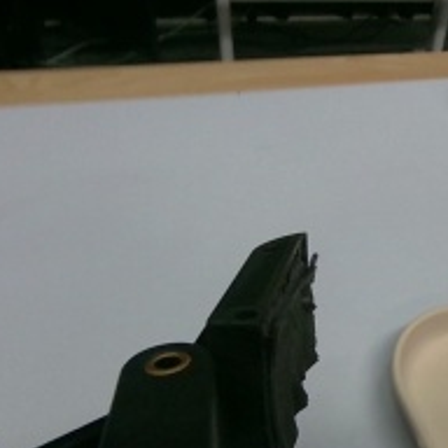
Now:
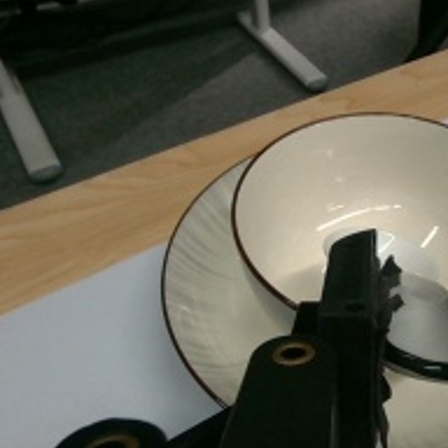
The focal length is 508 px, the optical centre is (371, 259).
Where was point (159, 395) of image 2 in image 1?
out of view
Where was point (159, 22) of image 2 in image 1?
[348, 44]
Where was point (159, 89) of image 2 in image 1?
hidden
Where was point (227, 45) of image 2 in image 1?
hidden
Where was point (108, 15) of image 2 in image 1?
[309, 32]
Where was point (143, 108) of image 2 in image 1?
hidden
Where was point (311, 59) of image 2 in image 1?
out of view
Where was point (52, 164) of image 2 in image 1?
hidden
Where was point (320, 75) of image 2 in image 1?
out of view
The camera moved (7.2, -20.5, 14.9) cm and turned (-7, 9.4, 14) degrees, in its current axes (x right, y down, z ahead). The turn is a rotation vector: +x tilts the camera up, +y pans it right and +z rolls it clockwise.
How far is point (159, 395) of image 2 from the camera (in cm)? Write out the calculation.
Same point in image 1: out of view, so can't triangulate
Depth by eye ≈ 21.0 cm
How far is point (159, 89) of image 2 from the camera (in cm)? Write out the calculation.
Same point in image 1: hidden, so can't triangulate
Depth by eye ≈ 145.7 cm
